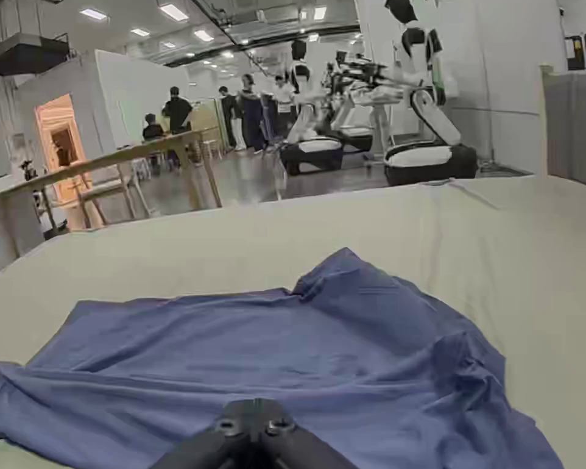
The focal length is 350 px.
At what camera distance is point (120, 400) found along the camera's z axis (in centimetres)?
33.0

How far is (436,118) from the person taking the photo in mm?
2363

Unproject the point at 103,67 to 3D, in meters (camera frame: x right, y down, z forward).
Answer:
(-3.821, -3.572, 5.954)

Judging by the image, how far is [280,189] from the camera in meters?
3.59

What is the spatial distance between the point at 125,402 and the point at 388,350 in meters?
0.30

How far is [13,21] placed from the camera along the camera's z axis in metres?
4.99

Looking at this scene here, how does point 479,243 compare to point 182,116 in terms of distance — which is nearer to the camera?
point 479,243

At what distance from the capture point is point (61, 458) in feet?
0.80

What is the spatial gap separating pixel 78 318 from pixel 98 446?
0.33m

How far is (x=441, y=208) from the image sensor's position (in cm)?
82.7

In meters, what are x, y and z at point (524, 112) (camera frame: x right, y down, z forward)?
(1.933, -1.020, 2.367)

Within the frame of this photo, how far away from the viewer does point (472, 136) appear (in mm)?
3228

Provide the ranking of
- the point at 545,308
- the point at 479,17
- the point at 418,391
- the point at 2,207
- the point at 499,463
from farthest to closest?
the point at 479,17, the point at 2,207, the point at 545,308, the point at 418,391, the point at 499,463

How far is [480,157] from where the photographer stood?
3185 millimetres

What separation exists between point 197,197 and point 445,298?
1752 millimetres

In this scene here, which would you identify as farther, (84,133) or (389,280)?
(84,133)

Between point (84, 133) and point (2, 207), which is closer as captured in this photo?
point (2, 207)

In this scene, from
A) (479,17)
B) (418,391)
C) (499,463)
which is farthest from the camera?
(479,17)

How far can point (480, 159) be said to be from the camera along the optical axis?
10.341ft

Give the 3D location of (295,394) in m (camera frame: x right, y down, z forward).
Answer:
(0.005, 0.160, 0.324)

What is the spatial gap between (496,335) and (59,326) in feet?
2.28

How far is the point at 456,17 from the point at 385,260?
138.54 inches

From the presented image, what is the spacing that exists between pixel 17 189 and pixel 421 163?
2846 millimetres
